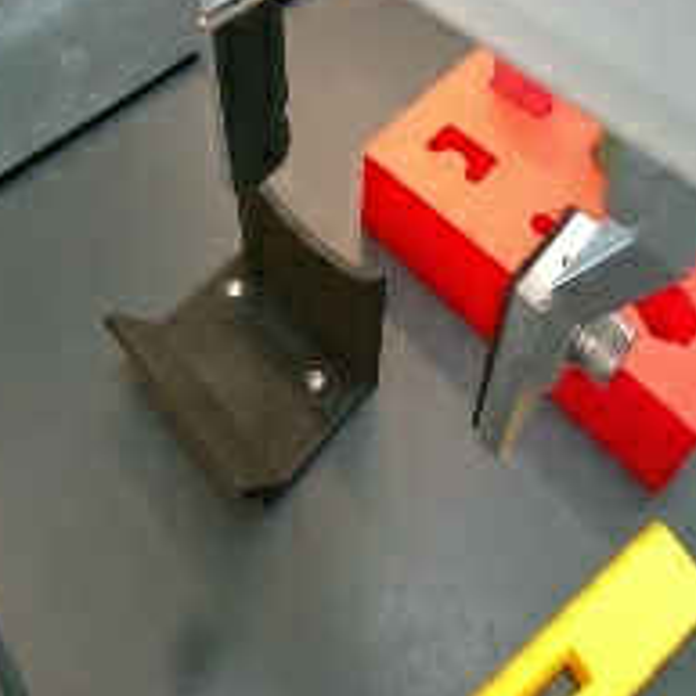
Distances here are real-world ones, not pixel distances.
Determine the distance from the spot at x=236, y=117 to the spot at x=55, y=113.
about 34.2 cm
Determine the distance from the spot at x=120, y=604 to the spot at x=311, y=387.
about 13.4 cm
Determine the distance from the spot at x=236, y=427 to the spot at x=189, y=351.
about 5.4 cm
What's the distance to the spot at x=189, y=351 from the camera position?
about 34.5 cm
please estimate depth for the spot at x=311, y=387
about 33.0 cm
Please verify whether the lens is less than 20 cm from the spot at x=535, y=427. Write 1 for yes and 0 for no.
0
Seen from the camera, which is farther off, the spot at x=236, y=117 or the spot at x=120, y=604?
the spot at x=120, y=604
